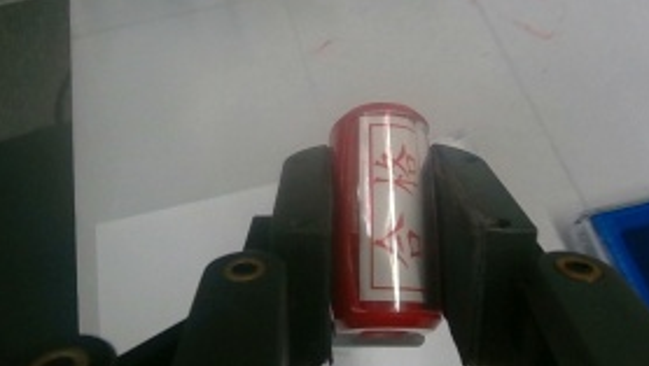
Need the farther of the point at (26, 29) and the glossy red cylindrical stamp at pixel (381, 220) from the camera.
The point at (26, 29)
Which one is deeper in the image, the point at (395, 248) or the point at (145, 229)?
The point at (145, 229)
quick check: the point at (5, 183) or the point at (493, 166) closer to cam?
The point at (493, 166)
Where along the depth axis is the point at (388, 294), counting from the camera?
8.4 centimeters
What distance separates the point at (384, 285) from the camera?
8.5 centimeters
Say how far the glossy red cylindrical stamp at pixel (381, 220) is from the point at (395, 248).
0.5 centimeters
